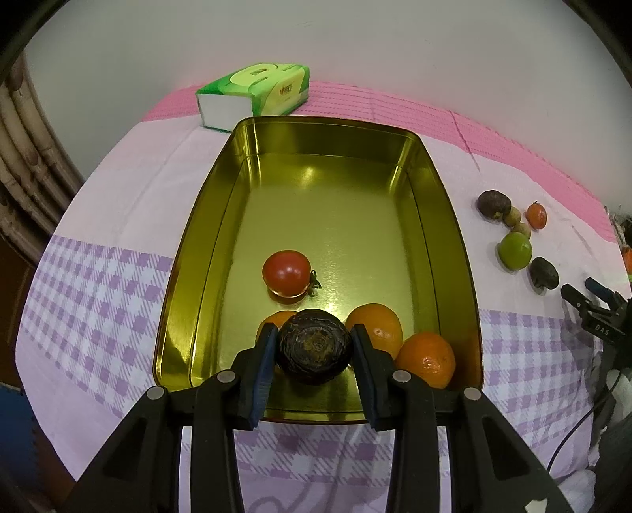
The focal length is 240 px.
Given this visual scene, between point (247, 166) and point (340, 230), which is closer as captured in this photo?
point (340, 230)

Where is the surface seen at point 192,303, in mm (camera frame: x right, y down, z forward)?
(-79, 23, 142)

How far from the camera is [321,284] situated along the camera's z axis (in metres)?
0.173

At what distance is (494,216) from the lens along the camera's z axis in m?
0.208

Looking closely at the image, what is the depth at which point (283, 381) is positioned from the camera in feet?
0.466

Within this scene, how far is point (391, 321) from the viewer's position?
13.2 centimetres

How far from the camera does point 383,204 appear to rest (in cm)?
21.1

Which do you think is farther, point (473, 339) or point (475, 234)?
point (475, 234)

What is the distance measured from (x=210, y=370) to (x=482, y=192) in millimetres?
337

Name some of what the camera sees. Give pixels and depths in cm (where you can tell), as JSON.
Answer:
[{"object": "red tomato", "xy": [286, 272], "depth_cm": 14.9}, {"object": "dark brown round fruit", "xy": [314, 351], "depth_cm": 10.3}, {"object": "green tissue pack", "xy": [257, 95], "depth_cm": 20.9}, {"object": "bamboo chair", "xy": [27, 157]}, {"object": "gold tin", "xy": [198, 245], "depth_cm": 14.8}]

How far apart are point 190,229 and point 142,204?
0.132 metres

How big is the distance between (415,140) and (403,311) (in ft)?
0.530

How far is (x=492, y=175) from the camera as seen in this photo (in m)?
0.259

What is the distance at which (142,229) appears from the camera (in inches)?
7.42

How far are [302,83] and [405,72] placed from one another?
20.0 centimetres

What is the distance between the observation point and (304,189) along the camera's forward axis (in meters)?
0.214

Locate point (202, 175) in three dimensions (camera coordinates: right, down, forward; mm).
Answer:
(-117, -98, 223)

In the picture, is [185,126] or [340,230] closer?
[340,230]
